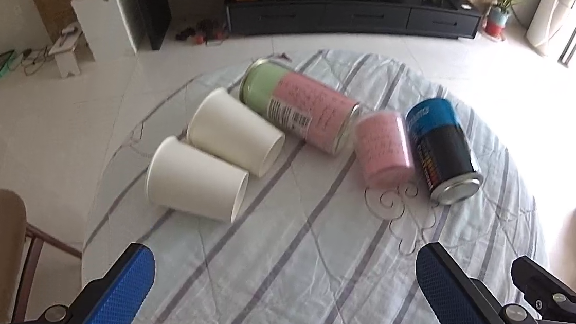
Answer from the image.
> After turning the image a quarter turn clockwise, would the green-and-pink can at (300, 107) sit below or above the blue-and-black can at (444, 150)?
Above
> Imagine looking back at the camera from the far side of the scene. Would the blue-and-black can at (444, 150) be on your left or right compared to the green-and-pink can at (300, 107)?
Left
